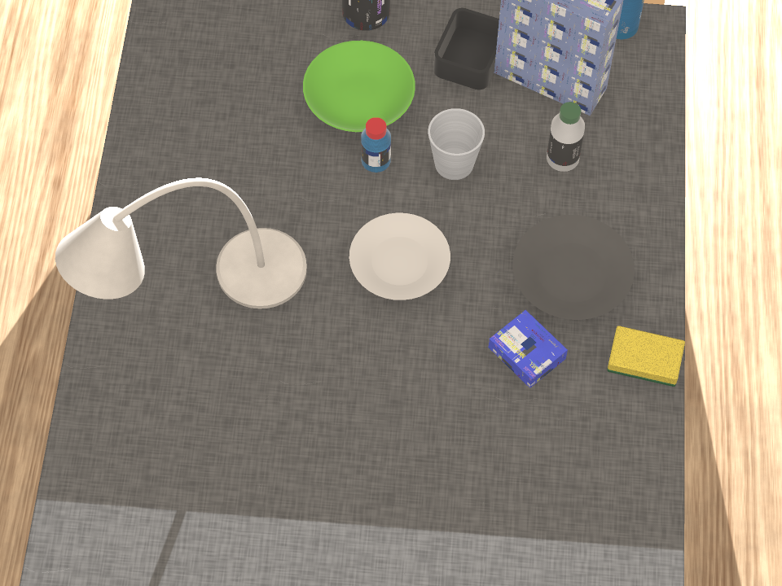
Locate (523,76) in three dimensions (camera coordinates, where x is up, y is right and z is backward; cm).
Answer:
(32.6, 20.0, -271.7)

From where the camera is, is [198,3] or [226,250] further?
[198,3]

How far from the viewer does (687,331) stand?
128.31 inches

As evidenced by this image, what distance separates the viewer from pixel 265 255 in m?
2.568

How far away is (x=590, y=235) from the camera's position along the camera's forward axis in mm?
2595

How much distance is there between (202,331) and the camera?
252.7 centimetres

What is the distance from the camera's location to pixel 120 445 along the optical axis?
96.09 inches

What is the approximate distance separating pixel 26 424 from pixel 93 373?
0.714m

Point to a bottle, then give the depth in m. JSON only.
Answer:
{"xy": [565, 137], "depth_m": 2.587}

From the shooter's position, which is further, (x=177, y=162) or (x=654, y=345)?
(x=177, y=162)

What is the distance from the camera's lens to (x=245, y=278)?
8.361 feet

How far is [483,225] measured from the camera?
261.6 centimetres

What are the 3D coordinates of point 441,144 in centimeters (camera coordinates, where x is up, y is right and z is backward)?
(22.0, 7.5, -266.0)

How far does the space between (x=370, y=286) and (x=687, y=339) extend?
907 millimetres

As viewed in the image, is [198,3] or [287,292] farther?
[198,3]

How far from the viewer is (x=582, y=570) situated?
2.357 m

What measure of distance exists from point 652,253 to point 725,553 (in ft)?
2.305

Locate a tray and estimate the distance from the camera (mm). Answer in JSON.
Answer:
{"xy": [467, 49], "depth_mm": 2767}

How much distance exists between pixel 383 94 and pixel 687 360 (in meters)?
0.855
